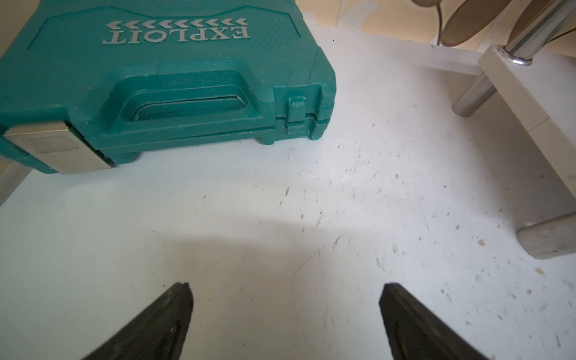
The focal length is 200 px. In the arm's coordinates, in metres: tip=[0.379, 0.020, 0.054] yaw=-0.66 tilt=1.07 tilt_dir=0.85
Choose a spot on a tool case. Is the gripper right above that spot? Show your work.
Tool case: at (162, 78)
Spot straight below the gripper: (279, 302)
Gap right in the picture ≈ -0.097 m
Gap up in the picture ≈ 0.135 m
Picture right, in the arm's axes = (cos(yaw), sin(yaw)) = (cos(-0.66), sin(-0.66)) = (0.790, -0.613)
Picture up, in the arm's axes = (-sin(yaw), cos(yaw)) = (0.613, 0.790)
Move = gap right × picture right + gap up × picture up = -0.097 × (0.790, -0.613) + 0.135 × (0.613, 0.790) = (0.006, 0.166) m
New position = tip + move = (0.379, 0.020) + (0.006, 0.166) = (0.385, 0.186) m
Distance to move = √(0.006² + 0.166²) = 0.166 m
Lined up (within 0.02 m)? 0.166 ≥ 0.02, so no
